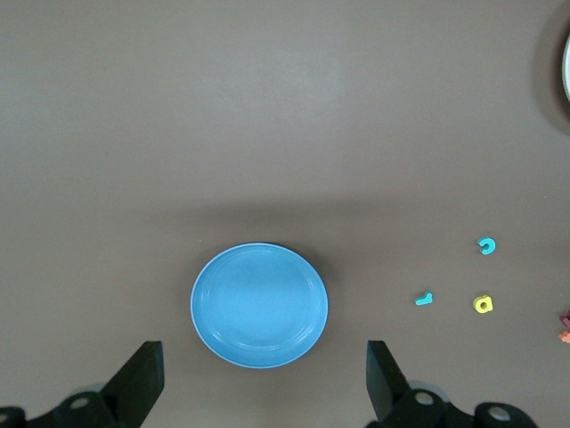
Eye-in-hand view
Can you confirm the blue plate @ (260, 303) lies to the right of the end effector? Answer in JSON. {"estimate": false}
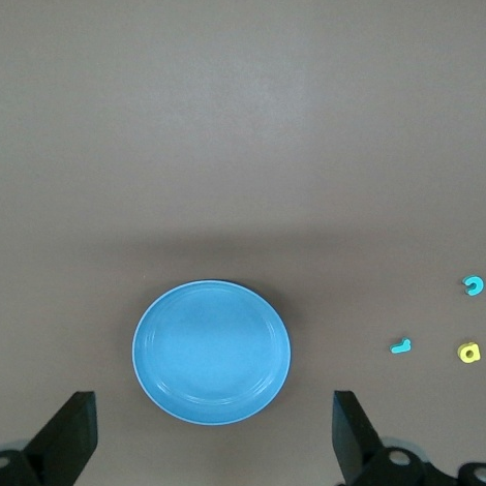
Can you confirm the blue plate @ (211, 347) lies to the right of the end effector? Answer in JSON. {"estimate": false}
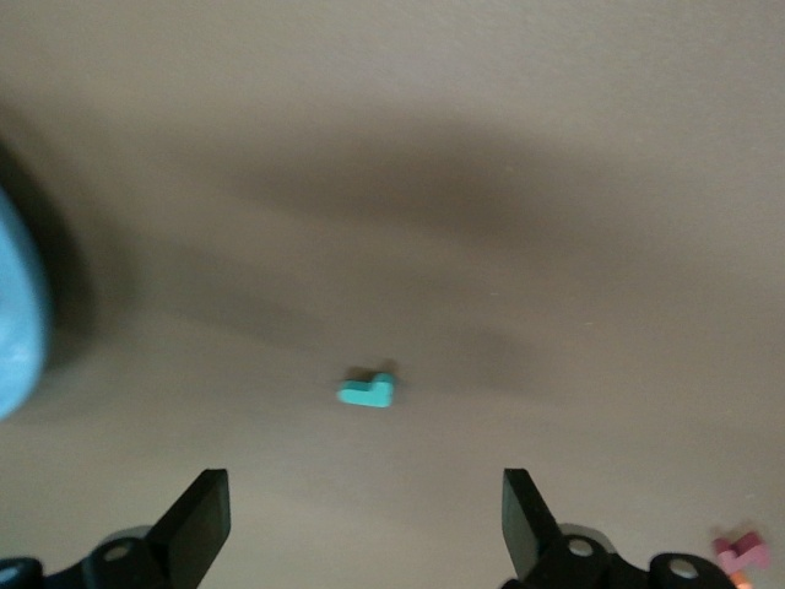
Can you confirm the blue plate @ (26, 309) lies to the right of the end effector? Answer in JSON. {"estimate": false}
